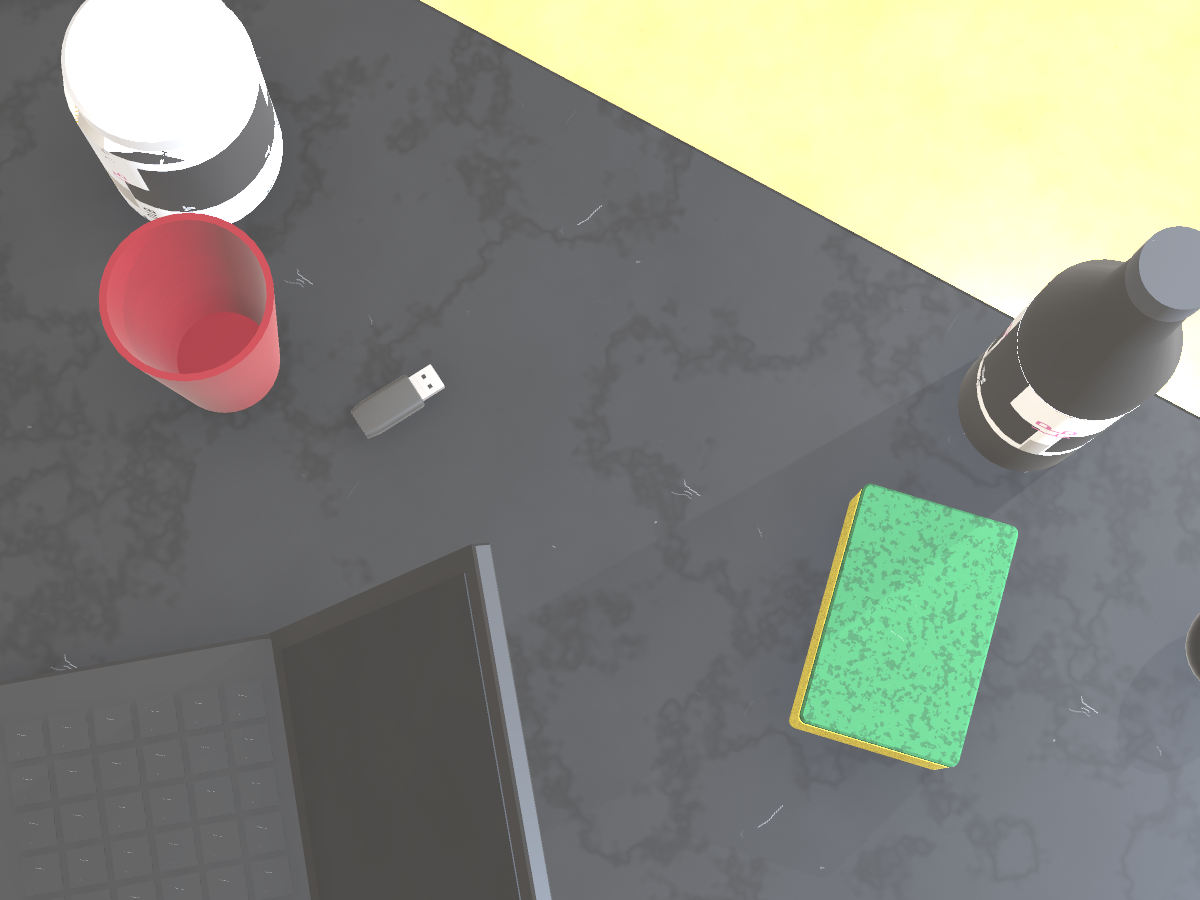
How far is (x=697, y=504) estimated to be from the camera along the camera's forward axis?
925mm

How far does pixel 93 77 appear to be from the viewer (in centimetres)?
82.6

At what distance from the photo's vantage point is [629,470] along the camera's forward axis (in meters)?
0.926

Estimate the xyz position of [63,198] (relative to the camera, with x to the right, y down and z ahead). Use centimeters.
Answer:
(-24.5, -11.5, 94.1)

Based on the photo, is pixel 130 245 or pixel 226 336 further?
pixel 226 336

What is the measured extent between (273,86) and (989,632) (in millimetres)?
409

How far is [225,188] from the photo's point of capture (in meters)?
0.891

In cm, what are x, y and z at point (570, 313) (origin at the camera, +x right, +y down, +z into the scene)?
(-1.3, -6.2, 93.9)

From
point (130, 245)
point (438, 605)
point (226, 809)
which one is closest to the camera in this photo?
point (438, 605)

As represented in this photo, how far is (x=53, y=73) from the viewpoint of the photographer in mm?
952

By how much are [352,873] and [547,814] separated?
9.8cm

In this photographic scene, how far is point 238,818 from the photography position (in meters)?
0.880

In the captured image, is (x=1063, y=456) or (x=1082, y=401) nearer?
(x=1082, y=401)

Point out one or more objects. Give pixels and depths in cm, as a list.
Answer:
- plug (396, 401): 91.9 cm
- bottle (1082, 354): 77.7 cm

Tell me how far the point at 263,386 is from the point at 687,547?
201mm

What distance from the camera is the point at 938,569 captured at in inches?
34.71

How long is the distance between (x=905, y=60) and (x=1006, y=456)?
768mm

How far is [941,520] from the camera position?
886mm
